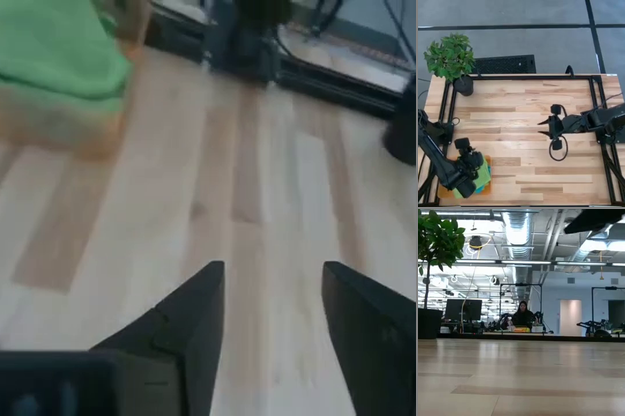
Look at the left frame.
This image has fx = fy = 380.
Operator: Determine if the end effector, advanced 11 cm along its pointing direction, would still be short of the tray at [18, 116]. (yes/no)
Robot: Yes
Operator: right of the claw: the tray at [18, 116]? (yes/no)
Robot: No
